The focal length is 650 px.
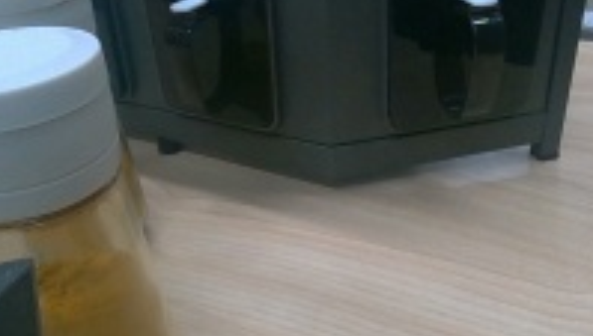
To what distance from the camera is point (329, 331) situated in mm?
277

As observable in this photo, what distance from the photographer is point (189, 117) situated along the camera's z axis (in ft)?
1.329

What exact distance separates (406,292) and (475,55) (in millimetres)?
120

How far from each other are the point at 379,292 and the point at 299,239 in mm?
60

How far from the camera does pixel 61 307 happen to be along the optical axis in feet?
0.633

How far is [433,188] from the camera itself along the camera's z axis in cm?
37.2

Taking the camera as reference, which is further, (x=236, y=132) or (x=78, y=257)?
(x=236, y=132)

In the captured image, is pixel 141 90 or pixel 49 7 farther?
pixel 141 90

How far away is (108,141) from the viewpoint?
186mm

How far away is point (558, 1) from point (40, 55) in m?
0.265

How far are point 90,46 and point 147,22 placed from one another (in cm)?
20.9

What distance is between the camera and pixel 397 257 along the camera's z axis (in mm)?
319

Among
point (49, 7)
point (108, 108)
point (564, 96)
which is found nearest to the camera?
point (108, 108)

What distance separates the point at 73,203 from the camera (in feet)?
0.592

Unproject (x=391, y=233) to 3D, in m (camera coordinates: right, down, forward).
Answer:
(0.049, 0.035, 0.338)

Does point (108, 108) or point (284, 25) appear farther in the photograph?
point (284, 25)

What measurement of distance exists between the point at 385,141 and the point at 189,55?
115mm

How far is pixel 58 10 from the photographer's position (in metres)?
0.274

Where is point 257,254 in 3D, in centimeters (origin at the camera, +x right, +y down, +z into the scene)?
(-2.0, 4.5, 33.2)

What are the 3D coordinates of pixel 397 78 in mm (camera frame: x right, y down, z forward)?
(52, -45, 343)

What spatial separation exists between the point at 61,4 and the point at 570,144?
30.1cm

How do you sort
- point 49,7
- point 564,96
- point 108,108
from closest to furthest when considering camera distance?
point 108,108, point 49,7, point 564,96

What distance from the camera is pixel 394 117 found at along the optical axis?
13.91 inches
